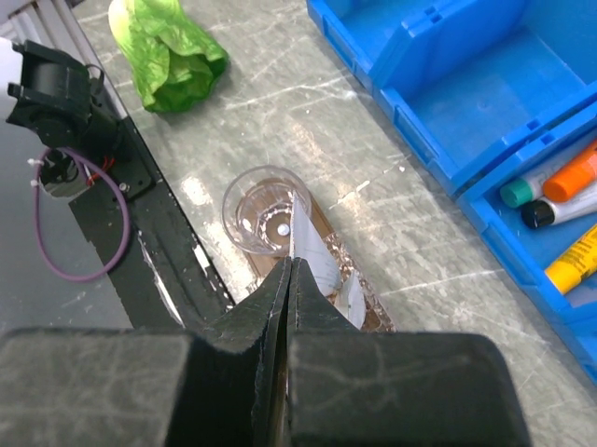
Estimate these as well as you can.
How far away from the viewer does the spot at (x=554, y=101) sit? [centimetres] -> Roughly 43.5 cm from the viewpoint.
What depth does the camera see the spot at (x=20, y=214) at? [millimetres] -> 495 mm or so.
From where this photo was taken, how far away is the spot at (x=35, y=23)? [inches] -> 22.6 in.
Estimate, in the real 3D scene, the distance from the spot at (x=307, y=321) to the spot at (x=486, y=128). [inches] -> Around 17.3 in, point to point.
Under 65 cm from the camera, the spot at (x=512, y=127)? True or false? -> true
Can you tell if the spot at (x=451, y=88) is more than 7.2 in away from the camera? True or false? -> true
